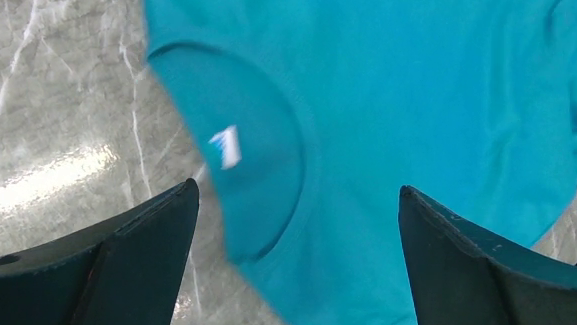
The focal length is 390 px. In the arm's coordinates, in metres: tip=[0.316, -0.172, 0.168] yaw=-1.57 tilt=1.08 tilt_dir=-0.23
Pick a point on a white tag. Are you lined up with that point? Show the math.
White tag: pixel (226, 139)
Where the gripper would land if lowered vertically: (222, 198)
Error right in the image ≈ 0.001 m
Error up in the image ≈ 0.043 m
Image right, in the arm's axes = (cos(yaw), sin(yaw)) = (cos(-1.57), sin(-1.57)) = (0.001, -1.000)
Image up, in the arm's axes = (-sin(yaw), cos(yaw)) = (1.000, 0.001)
Move = error right × image right + error up × image up = 0.001 × (0.001, -1.000) + 0.043 × (1.000, 0.001) = (0.043, -0.001) m
Goal = tip + move = (0.316, -0.172) + (0.043, -0.001) = (0.359, -0.173) m
Length of the move = √(0.043² + (-0.001)²) = 0.043 m
Lined up (within 0.02 m)? 0.043 ≥ 0.02, so no
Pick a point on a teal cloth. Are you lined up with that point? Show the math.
Teal cloth: pixel (437, 48)
Where the gripper would land if lowered vertically: (222, 198)
Error right in the image ≈ 0.197 m
Error up in the image ≈ 0.147 m
Image right, in the arm's axes = (cos(yaw), sin(yaw)) = (cos(-1.57), sin(-1.57)) = (0.001, -1.000)
Image up, in the arm's axes = (-sin(yaw), cos(yaw)) = (1.000, 0.001)
Move = error right × image right + error up × image up = 0.197 × (0.001, -1.000) + 0.147 × (1.000, 0.001) = (0.147, -0.197) m
Goal = tip + move = (0.316, -0.172) + (0.147, -0.197) = (0.463, -0.369) m
Length of the move = √(0.147² + (-0.197)²) = 0.246 m
Lined up (within 0.02 m)? 0.246 ≥ 0.02, so no
